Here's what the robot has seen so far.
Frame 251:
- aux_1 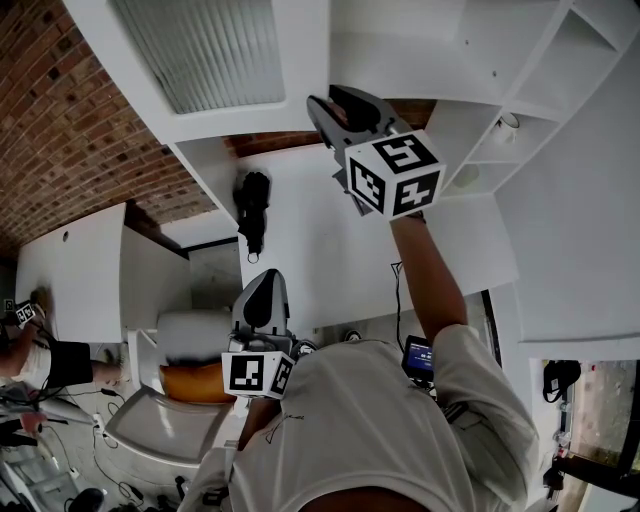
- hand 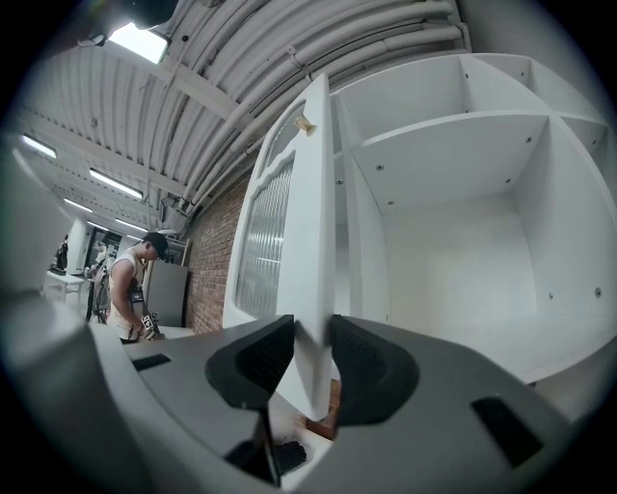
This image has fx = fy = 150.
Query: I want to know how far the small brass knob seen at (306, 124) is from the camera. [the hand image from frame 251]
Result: ~15.5 centimetres
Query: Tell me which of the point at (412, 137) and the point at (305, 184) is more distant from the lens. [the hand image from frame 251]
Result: the point at (412, 137)
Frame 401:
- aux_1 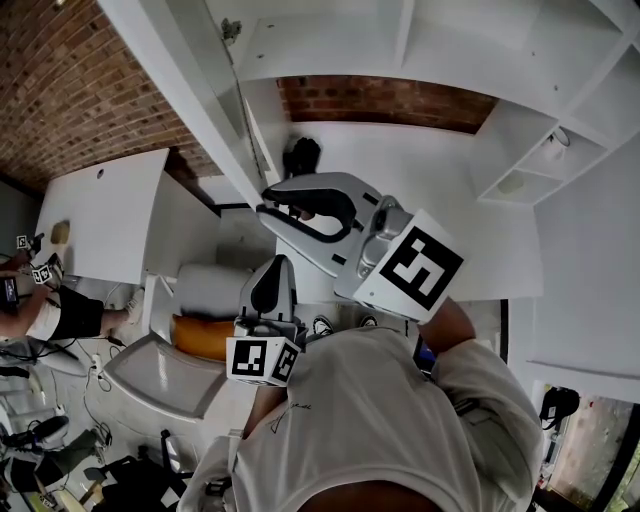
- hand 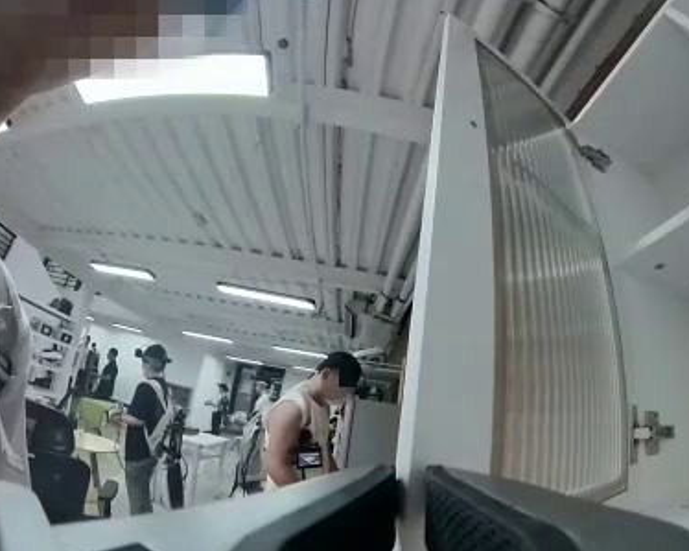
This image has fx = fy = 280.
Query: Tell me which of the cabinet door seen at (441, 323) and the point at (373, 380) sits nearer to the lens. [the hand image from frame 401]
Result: the cabinet door seen at (441, 323)
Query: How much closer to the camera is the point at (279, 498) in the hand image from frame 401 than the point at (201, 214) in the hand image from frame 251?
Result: 225.7 centimetres
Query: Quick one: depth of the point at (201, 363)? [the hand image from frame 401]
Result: ~401.7 centimetres
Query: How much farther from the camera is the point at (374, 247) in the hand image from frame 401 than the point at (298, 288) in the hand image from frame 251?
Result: 267.8 centimetres
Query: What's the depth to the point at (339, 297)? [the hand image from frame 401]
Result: ~370.3 centimetres
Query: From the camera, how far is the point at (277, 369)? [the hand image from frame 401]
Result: ~398.9 centimetres
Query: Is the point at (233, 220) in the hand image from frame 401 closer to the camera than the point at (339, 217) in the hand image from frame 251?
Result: no
